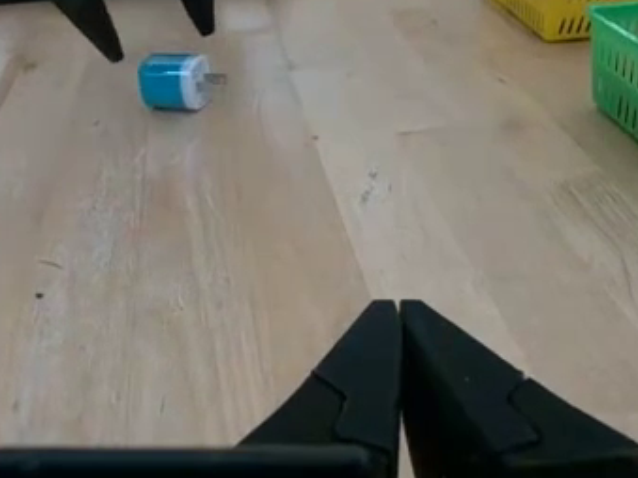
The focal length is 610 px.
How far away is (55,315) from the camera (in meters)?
0.247

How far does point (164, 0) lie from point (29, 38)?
0.124 meters

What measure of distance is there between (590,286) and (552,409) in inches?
7.81

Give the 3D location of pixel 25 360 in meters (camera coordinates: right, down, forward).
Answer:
(-0.108, 0.045, 0.230)

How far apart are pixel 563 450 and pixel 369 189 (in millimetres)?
253

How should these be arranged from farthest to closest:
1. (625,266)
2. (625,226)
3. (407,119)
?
(407,119) > (625,226) > (625,266)

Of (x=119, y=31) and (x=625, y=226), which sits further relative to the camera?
(x=119, y=31)

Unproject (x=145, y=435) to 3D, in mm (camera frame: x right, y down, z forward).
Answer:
(-56, 64, 203)

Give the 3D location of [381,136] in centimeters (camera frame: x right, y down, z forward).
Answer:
(3.6, -5.8, 34.7)

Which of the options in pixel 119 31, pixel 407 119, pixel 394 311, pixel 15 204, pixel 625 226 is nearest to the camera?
pixel 394 311

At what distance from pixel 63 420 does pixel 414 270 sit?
0.472 ft

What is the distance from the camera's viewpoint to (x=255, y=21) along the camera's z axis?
501 millimetres

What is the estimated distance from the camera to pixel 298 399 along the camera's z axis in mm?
70

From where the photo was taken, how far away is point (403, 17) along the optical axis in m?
0.492

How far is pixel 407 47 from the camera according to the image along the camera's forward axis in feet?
1.463

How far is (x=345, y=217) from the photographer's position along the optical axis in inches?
11.40

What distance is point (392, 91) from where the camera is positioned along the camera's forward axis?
39.2cm

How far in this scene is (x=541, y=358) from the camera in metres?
0.219

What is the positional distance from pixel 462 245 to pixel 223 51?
26.8 cm

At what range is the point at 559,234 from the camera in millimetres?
273

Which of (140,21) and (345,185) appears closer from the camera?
(345,185)

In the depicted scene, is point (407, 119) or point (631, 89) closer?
point (631, 89)

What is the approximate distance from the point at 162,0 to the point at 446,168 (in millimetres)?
357
